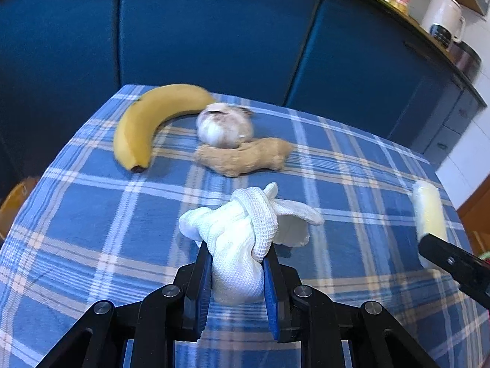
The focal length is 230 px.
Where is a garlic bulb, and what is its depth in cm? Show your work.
Location: (224, 126)
Edge pixels: (196, 125), (253, 125)
Apparent size = 253 - 196 = 57 px
Physical size: about 5.5 cm
Distance from the camera = focal length * physical size / apparent size = 230 * 5.5 / 57 = 22.2 cm
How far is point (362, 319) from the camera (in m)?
0.061
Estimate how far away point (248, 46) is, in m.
0.395
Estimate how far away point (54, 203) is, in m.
0.143
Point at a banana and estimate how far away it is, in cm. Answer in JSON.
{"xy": [148, 123], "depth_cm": 19.5}
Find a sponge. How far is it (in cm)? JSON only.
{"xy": [429, 208], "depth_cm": 14.9}
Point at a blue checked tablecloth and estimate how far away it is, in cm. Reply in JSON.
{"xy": [96, 231], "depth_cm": 14.0}
